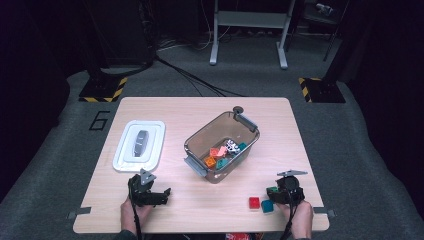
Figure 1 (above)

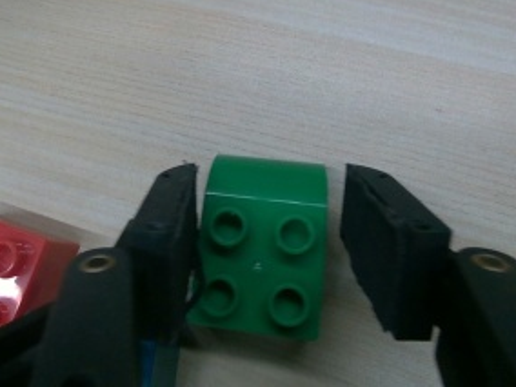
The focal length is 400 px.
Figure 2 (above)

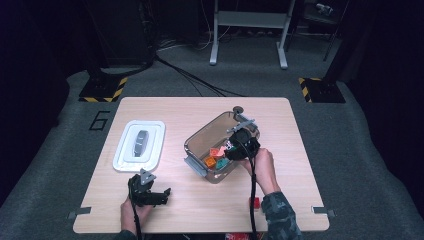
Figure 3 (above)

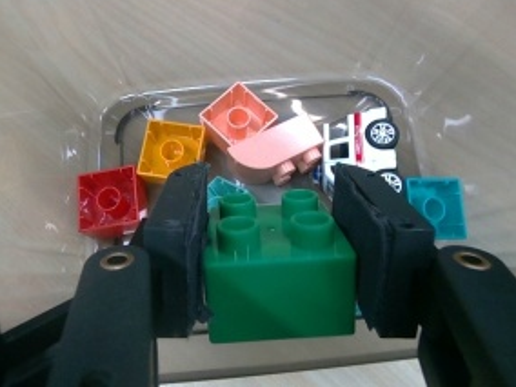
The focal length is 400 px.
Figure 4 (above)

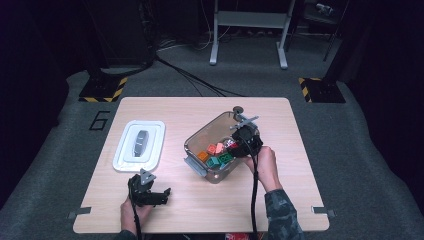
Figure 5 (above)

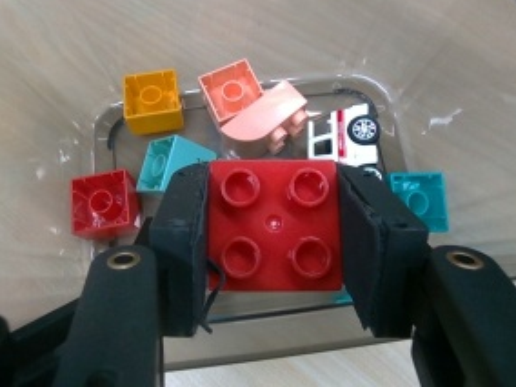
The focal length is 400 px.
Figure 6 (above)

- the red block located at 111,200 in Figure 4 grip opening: 3.5 centimetres.
